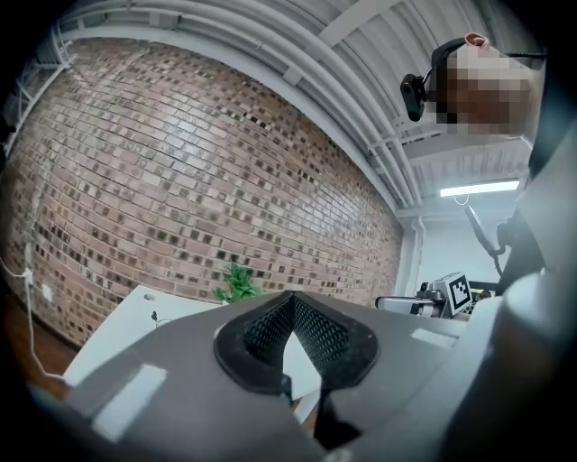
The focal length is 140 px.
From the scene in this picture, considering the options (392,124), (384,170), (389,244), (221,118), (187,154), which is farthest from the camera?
(389,244)

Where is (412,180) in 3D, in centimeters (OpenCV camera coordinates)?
(172.8, -65.6, 150.2)

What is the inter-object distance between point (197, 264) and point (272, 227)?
1.611 feet

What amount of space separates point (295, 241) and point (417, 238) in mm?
2979

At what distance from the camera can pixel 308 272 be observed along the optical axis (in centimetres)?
104.8

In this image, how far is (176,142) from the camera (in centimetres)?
54.6

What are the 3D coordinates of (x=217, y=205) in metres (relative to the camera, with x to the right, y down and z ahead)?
(-0.401, -0.120, 0.693)

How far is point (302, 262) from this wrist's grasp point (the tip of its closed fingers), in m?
0.929

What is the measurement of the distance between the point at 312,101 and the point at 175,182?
1.542 meters

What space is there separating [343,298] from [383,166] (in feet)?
5.502

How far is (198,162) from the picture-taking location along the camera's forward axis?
62.6 cm

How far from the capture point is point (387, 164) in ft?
4.908

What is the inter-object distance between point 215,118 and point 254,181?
48.9 cm

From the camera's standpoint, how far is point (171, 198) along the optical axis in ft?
1.832

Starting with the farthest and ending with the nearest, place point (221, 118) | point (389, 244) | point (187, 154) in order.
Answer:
point (389, 244) → point (221, 118) → point (187, 154)

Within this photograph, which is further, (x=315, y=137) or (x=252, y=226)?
(x=315, y=137)

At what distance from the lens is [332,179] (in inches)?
48.00

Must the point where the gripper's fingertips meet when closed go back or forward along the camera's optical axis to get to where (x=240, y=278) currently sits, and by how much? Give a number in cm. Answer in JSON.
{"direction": "forward", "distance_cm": 51.9}

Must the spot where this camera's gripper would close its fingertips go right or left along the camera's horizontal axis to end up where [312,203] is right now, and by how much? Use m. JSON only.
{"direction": "right", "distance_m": 0.165}

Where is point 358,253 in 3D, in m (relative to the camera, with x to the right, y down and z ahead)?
(0.783, 0.302, 1.471)

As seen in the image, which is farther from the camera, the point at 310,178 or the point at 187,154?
the point at 310,178

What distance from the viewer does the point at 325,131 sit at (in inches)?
46.84

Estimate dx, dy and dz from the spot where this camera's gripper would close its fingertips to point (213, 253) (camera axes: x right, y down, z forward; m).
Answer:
(-0.429, 0.088, 0.567)

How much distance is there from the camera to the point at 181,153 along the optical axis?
57.0 centimetres

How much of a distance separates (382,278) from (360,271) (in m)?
0.904

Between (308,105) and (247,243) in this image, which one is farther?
(308,105)

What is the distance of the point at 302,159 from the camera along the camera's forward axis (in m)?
1.023
